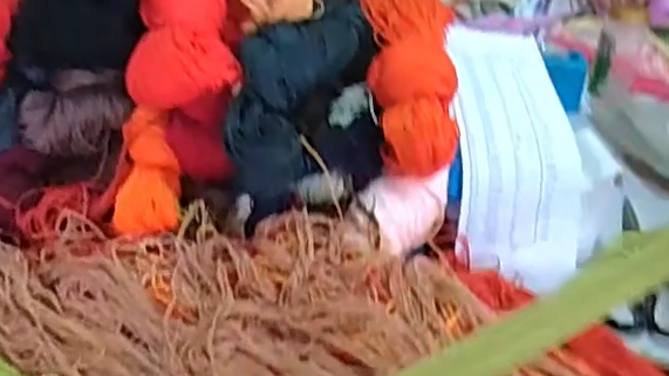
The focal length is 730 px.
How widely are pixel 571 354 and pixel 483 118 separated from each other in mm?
223

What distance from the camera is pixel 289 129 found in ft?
1.859

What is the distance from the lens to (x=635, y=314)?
2.231ft

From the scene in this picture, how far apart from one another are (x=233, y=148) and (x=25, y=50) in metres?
0.189

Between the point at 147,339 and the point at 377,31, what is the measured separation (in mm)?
319

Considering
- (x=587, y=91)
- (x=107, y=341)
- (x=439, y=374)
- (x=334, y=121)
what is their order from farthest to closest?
1. (x=587, y=91)
2. (x=334, y=121)
3. (x=107, y=341)
4. (x=439, y=374)

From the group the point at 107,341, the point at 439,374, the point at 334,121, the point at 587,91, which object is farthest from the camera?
the point at 587,91

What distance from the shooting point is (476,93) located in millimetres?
682

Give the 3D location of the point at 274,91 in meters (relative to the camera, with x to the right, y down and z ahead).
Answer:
(-0.046, -0.074, 0.569)

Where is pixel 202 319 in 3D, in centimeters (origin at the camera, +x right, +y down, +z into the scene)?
(-9.7, 9.7, 56.4)

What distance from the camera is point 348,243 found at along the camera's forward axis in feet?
1.934

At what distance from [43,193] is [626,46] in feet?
2.478

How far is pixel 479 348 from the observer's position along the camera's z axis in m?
0.247

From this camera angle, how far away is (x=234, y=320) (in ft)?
1.851

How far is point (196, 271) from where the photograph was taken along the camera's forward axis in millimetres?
581

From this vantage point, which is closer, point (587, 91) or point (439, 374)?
point (439, 374)

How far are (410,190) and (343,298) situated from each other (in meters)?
0.108

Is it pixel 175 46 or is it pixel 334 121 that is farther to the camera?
pixel 334 121

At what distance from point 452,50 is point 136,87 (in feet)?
0.984

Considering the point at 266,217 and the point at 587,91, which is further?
the point at 587,91

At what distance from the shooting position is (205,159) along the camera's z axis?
0.592 metres

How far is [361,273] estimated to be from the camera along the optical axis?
0.582 meters

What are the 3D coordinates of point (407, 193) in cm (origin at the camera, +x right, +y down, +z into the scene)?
(6.1, 0.5, 60.7)
